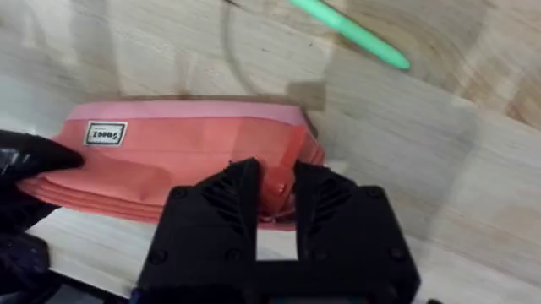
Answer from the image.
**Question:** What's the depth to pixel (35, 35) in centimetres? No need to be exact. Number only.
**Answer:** 26

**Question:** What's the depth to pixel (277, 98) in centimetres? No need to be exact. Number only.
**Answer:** 25

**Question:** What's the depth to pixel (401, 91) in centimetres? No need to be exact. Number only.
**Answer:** 23

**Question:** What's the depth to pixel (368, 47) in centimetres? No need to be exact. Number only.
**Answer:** 21

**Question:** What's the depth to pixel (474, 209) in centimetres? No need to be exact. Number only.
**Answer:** 27

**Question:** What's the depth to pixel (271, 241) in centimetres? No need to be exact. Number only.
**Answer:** 34

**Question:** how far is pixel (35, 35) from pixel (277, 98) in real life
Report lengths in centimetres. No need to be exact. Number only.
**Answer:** 21

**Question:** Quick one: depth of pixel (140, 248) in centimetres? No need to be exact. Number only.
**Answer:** 39

